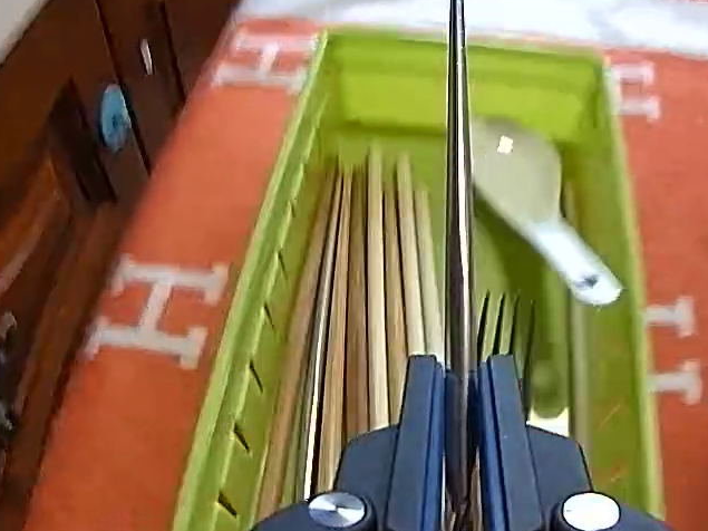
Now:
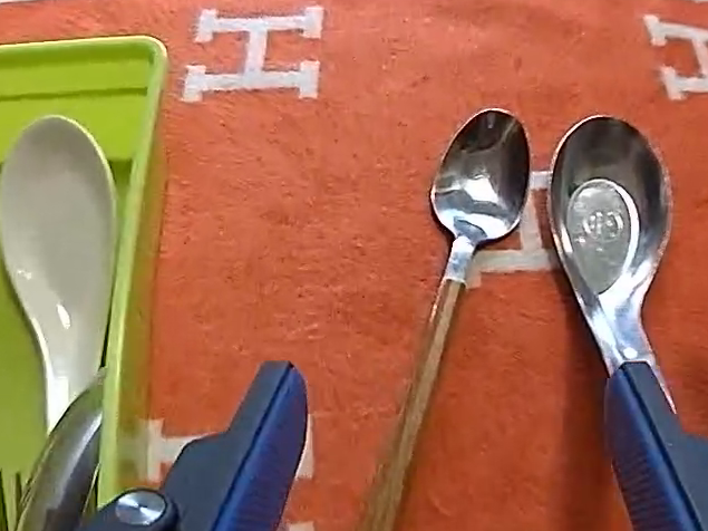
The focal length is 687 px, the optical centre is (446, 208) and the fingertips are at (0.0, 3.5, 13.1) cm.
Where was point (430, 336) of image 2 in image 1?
out of view
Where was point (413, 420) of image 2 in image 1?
out of view
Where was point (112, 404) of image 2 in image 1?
[635, 274]
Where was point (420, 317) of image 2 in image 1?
out of view
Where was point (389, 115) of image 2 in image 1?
[705, 137]
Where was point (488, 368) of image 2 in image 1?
out of view
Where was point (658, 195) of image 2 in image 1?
out of view
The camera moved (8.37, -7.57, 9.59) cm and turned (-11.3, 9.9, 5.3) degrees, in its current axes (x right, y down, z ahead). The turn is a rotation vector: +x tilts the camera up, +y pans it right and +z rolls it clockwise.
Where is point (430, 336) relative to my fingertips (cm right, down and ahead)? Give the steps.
In image 1: out of view, so can't triangulate
Estimated depth ≈ 17.7 cm
Right of the camera = (x - centre x) × depth / focal length = (430 - 446) × 17.7 / 687 = -0.4 cm
Down from the camera = (y - centre y) × depth / focal length = (336 - 208) × 17.7 / 687 = 3.3 cm
Offset = (right, down, depth) - fingertips = (-0.4, 3.3, 17.7) - (0.0, 3.5, 13.1) = (-0.4, -0.2, 4.6) cm
Would closing now pinch that exact spot? no
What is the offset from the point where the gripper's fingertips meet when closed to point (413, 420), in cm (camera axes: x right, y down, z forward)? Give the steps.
In image 1: out of view, so can't triangulate
Estimated depth ≈ 16.4 cm
Right of the camera = (x - centre x) × depth / focal length = (413 - 446) × 16.4 / 687 = -0.8 cm
Down from the camera = (y - centre y) × depth / focal length = (420 - 208) × 16.4 / 687 = 5.1 cm
Offset = (right, down, depth) - fingertips = (-0.8, 5.1, 16.4) - (0.0, 3.5, 13.1) = (-0.8, 1.6, 3.3) cm
Would closing now pinch that exact spot? no
